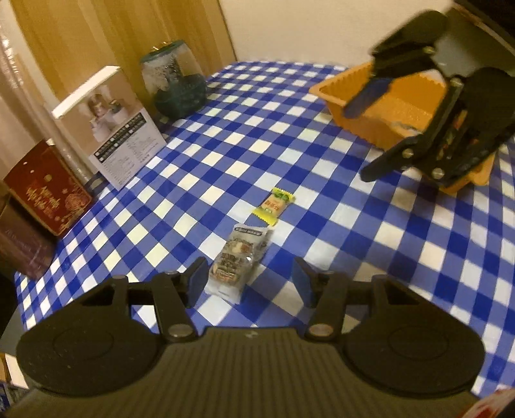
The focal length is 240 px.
1. With +z pointing forward from the camera, does the snow globe have the greater z coordinate compared with the small yellow-wrapped candy at (274,207)?
yes
2. If this scene were split into depth-ordered layers for compositing, would the layer for the small yellow-wrapped candy at (274,207) sit below the layer for the snow globe?
no
3. If one sentence says the snow globe is not left of centre and another says the snow globe is not right of centre, which sentence is wrong, the second or the first?
the first
4. If you traced a finger across the picture starting from its left side, would it hit the small yellow-wrapped candy at (274,207) after the snow globe?
yes
5. With x increasing rightward, is the step dx from the image centre to the white box at (111,129) positive?
no
